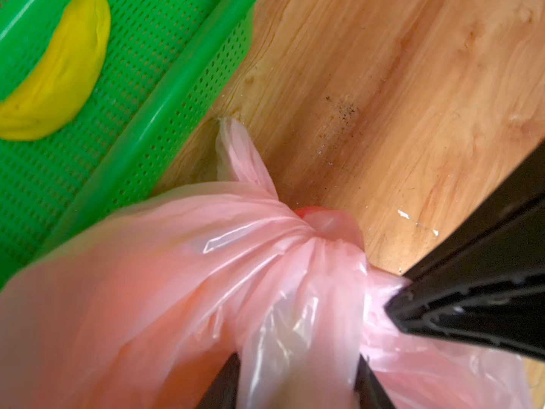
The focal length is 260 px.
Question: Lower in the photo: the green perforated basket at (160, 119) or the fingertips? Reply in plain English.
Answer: In the photo, the fingertips appear lower than the green perforated basket at (160, 119).

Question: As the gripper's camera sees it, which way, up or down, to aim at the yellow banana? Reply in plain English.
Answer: Up, in the camera frame.

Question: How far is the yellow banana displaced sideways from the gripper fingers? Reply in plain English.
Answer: For the yellow banana: 0.20 metres to the left.

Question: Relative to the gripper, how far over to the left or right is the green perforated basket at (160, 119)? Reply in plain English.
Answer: About 0.09 metres to the left, I think.

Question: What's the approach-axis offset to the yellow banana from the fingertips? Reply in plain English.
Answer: 0.17 metres ahead.

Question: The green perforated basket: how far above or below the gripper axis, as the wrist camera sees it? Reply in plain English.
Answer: Roughly 0.07 metres up.

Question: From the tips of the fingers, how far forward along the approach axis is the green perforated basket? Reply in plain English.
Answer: 0.12 metres ahead.

